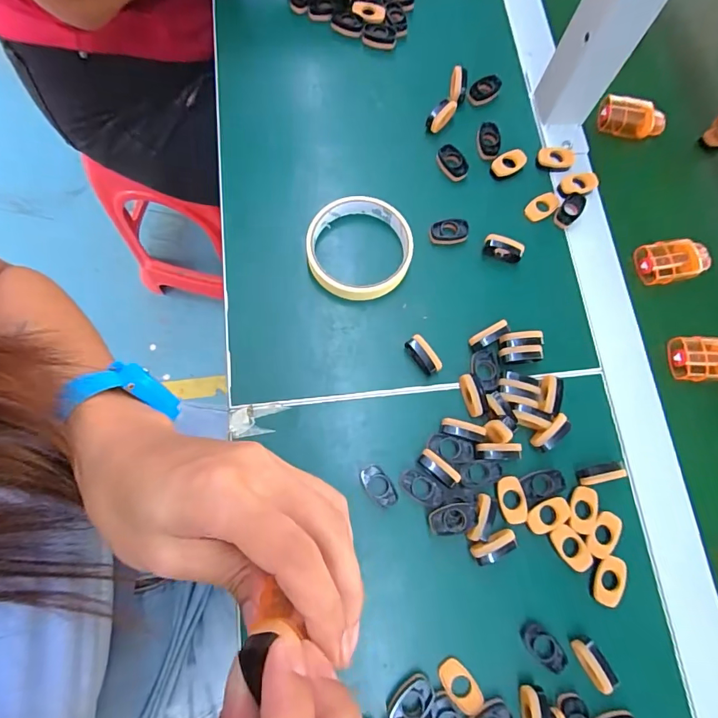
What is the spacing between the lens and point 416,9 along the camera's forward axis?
44.8cm

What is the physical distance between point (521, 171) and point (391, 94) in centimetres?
14.6

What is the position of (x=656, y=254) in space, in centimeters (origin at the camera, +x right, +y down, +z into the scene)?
(26.0, -9.2, 39.0)

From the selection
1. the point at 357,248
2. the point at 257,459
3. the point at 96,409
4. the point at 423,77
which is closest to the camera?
the point at 257,459

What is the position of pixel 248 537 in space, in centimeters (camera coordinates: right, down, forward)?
(-3.9, 6.2, 15.6)

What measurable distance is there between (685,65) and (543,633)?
2.877 feet

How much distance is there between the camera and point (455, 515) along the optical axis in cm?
31.3

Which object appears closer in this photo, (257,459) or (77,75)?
(257,459)

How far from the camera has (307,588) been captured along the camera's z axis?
15.1 cm

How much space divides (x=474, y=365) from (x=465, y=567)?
14.9 cm

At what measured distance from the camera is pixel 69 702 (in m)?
0.188

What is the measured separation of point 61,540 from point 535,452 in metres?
0.301

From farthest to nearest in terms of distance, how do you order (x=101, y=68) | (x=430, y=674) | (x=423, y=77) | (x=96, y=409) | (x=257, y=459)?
(x=101, y=68), (x=423, y=77), (x=430, y=674), (x=96, y=409), (x=257, y=459)

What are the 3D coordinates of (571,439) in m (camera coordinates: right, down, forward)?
(0.162, 0.062, 0.339)

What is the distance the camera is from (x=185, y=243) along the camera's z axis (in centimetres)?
114.9

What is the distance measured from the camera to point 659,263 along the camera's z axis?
39.1cm

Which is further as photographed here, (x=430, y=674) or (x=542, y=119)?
(x=542, y=119)

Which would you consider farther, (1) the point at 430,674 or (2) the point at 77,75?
(2) the point at 77,75

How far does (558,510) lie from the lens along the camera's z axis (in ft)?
1.059

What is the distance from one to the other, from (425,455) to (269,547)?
186 mm

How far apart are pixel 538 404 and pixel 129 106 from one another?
59.9 cm

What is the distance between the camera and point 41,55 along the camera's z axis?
0.514m

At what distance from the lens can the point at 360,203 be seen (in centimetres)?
37.5
